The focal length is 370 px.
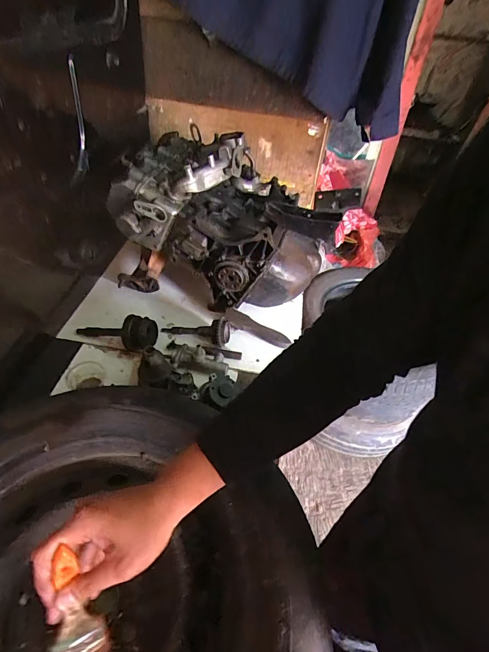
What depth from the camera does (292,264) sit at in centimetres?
86.9

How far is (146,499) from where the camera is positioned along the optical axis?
36.0 cm

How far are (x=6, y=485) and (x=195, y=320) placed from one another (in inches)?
21.24

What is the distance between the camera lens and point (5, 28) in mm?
758

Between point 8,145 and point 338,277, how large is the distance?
1071 millimetres

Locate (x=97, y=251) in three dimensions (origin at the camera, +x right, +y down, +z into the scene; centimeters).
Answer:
(-36.4, -18.5, 90.1)

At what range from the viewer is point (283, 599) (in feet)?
1.296

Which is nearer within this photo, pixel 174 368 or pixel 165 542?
pixel 165 542

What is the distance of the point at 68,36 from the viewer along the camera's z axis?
726 mm

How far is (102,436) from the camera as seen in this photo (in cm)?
51.5

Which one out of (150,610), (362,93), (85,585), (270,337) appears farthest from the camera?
(362,93)

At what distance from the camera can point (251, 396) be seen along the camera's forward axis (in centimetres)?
41.7

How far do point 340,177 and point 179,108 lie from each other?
1.606m

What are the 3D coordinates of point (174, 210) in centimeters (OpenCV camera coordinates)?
(-15.0, -24.6, 77.4)

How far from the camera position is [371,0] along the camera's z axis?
0.746 meters

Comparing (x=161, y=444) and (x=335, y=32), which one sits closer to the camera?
(x=161, y=444)

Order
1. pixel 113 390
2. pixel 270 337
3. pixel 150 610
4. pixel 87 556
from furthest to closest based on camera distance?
pixel 270 337, pixel 113 390, pixel 150 610, pixel 87 556

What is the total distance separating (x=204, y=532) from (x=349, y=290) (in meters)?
1.091

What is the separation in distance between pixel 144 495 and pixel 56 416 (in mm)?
222

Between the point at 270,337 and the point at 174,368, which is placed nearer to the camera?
the point at 174,368

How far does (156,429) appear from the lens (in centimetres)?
51.4

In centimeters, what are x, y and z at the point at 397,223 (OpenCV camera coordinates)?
(103.5, -69.7, 249.4)

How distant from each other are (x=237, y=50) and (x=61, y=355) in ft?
3.025
